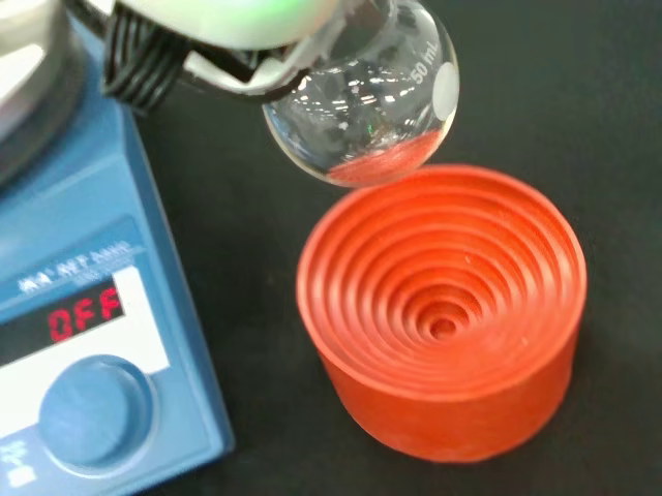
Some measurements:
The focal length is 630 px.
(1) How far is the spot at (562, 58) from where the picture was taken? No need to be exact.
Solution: 13 inches
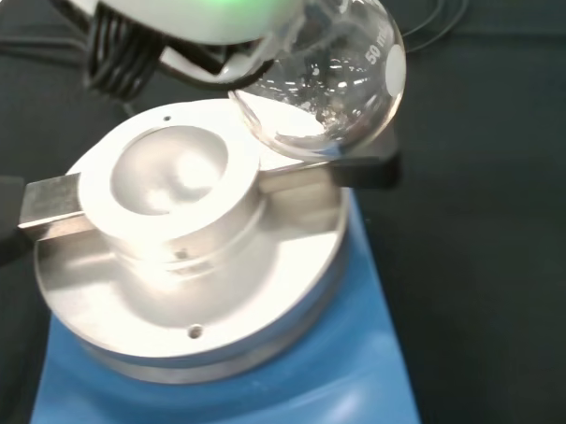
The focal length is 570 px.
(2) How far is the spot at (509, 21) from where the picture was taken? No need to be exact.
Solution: 17 inches
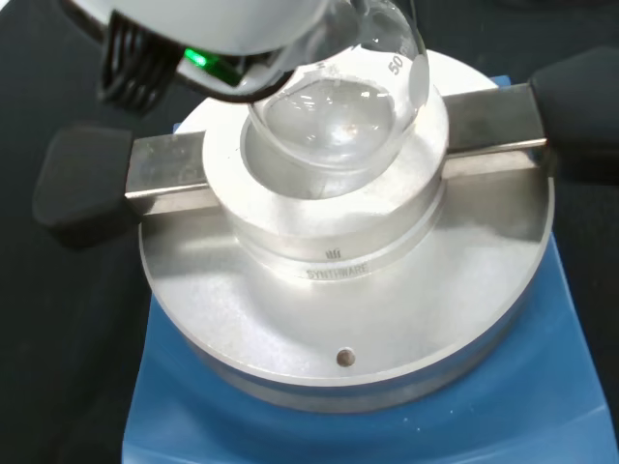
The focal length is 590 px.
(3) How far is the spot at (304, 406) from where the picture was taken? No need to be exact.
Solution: 8 inches
